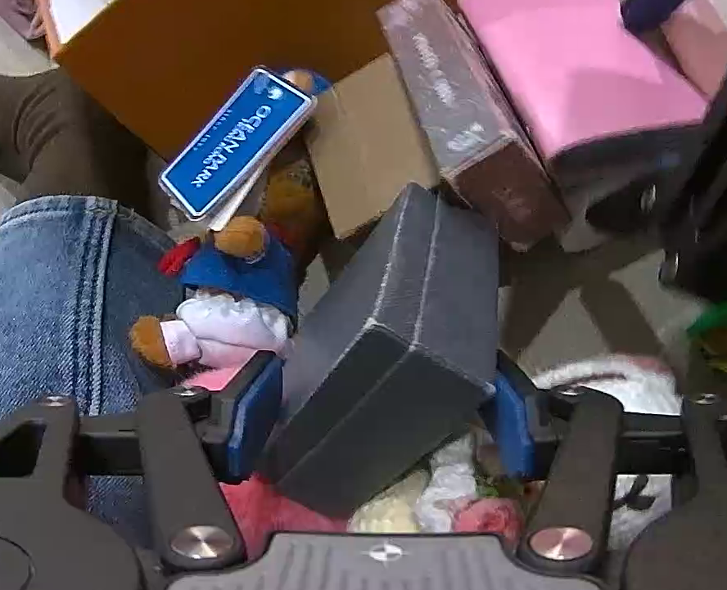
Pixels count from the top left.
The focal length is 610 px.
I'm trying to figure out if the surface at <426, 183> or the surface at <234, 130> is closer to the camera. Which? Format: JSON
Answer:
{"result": "surface at <426, 183>"}
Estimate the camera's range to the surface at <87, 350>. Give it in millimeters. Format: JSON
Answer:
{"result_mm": 204}
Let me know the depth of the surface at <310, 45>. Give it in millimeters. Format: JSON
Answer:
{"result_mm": 260}
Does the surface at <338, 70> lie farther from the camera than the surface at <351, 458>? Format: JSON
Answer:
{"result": true}
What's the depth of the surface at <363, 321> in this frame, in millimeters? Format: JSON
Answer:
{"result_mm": 130}
